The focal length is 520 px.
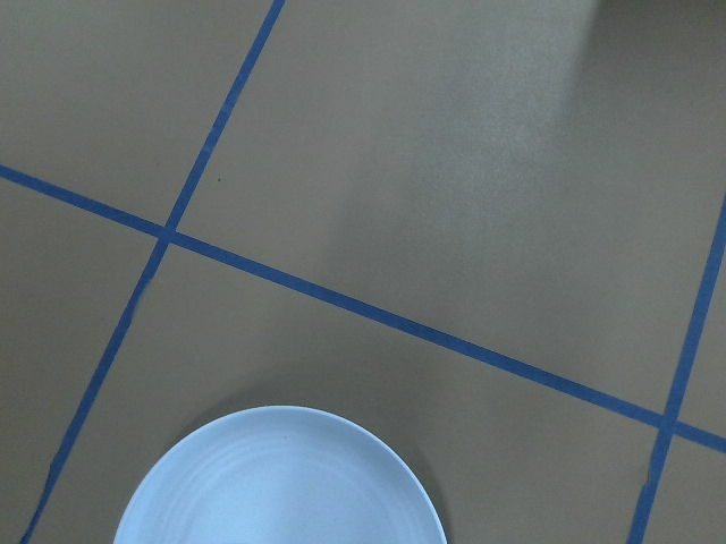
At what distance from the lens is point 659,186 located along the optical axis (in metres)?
0.409

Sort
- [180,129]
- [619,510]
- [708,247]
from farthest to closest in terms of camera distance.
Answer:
[180,129] > [708,247] > [619,510]

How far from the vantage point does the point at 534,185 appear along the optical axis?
41.4cm

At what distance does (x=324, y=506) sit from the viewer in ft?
1.230

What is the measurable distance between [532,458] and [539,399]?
0.138 feet

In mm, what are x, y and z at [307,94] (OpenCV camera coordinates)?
(-47, -147, 439)

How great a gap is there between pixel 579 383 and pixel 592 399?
14mm

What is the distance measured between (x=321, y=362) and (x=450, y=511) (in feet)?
0.464

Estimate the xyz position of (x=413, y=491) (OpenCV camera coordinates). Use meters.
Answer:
(0.033, 0.150, 0.356)

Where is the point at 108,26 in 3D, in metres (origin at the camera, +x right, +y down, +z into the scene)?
(-0.226, -0.215, 0.461)

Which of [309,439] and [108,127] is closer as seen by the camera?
[309,439]

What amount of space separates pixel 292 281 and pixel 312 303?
2.4 centimetres

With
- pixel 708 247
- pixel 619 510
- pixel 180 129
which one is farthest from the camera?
pixel 180 129

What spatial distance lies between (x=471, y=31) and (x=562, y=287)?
22.8 cm

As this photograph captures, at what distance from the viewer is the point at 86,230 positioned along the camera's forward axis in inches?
16.77

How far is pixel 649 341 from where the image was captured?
0.388 meters

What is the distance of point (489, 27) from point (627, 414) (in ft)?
1.073

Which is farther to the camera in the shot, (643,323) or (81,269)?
(81,269)

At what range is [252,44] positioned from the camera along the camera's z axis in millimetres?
451

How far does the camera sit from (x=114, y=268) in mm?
419

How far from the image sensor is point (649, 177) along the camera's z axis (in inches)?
16.18

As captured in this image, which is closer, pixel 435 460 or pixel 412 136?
pixel 435 460

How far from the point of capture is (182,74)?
449 millimetres
